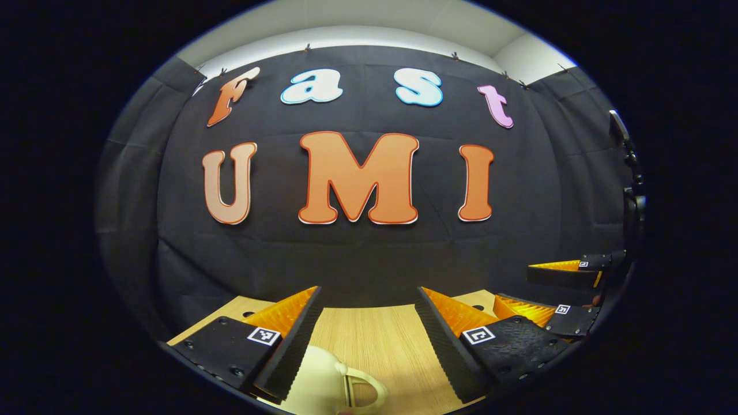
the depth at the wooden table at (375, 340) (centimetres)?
43.9 cm
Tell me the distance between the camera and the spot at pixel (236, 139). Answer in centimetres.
50.9 cm
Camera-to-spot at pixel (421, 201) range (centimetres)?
59.8 cm
